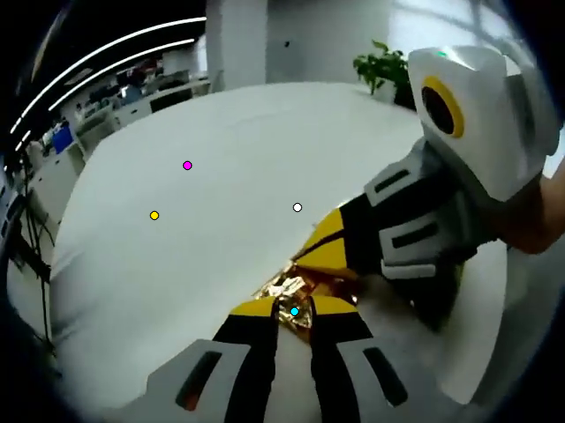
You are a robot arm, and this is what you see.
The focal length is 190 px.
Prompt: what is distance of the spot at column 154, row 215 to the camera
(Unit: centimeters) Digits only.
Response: 18.1

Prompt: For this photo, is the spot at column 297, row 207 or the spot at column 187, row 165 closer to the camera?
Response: spot at column 297, row 207

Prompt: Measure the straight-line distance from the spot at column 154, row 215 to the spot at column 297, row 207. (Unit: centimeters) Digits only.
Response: 16.6

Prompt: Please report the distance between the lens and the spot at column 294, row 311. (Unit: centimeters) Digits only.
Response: 11.6

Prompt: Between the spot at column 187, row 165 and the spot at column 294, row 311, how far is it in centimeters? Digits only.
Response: 25.4

